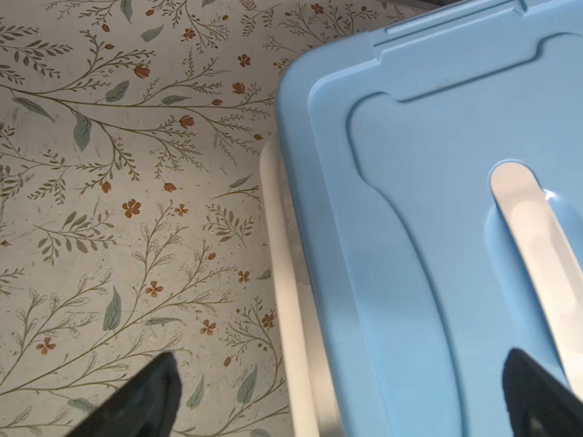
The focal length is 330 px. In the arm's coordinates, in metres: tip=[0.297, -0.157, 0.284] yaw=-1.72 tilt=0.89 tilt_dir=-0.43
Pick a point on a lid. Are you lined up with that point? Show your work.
Lid: at (545, 75)
Going straight down, the gripper lands at: (279, 348)
Gap right in the image ≈ 0.129 m
Gap up in the image ≈ 0.136 m
Image right, in the arm's axes = (cos(yaw), sin(yaw)) = (cos(-1.72), sin(-1.72)) = (-0.149, -0.989)
Image up, in the arm's axes = (-sin(yaw), cos(yaw)) = (0.989, -0.149)
Move = gap right × image right + gap up × image up = 0.129 × (-0.149, -0.989) + 0.136 × (0.989, -0.149) = (0.115, -0.148) m
Target = tip + move = (0.297, -0.157) + (0.115, -0.148) = (0.412, -0.305) m
Length of the move = √(0.115² + (-0.148)²) = 0.187 m
Lined up (within 0.02 m)? 0.187 ≥ 0.02, so no
